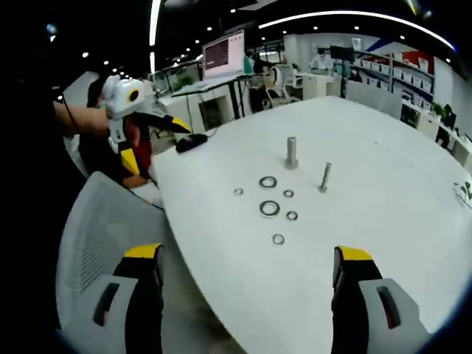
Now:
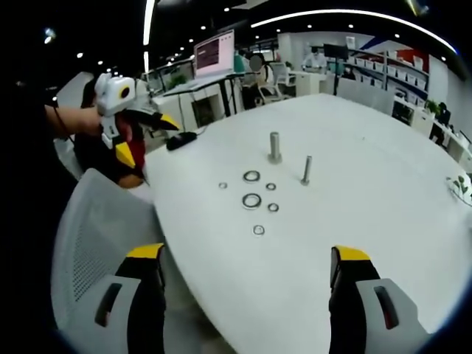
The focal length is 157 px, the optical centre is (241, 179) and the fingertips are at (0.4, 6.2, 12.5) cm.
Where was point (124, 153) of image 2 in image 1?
[129, 162]
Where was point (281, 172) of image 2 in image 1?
[298, 179]
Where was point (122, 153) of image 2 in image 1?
[127, 161]
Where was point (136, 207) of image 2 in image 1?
[145, 211]
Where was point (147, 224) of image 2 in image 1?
[157, 229]
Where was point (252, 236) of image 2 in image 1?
[270, 245]
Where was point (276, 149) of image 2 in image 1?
[293, 154]
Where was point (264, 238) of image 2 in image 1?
[283, 248]
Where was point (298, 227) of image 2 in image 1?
[317, 235]
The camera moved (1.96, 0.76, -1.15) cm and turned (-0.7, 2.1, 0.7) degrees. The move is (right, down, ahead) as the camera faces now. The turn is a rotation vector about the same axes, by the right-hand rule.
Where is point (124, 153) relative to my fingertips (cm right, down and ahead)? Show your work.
Same point in image 1: (129, 162)
Lens distortion: too large to triangulate
Depth ≈ 19.1 cm
Right of the camera ≈ -18.2 cm
Down from the camera ≈ -4.1 cm
From the fingertips = (right, down, depth) − fingertips = (-18.2, -4.1, 19.1) − (0.4, 6.2, 12.5) = (-18.6, -10.3, 6.6) cm
If I closed now, would that point be between the fingertips? no
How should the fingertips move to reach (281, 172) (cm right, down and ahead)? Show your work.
Same point in image 1: (298, 179)
Lens distortion: too large to triangulate
Depth ≈ 30.6 cm
Right of the camera ≈ 8.0 cm
Down from the camera ≈ -1.4 cm
From the fingertips = (right, down, depth) − fingertips = (8.0, -1.4, 30.6) − (0.4, 6.2, 12.5) = (7.6, -7.6, 18.1) cm
If I closed now, would that point be between the fingertips? no
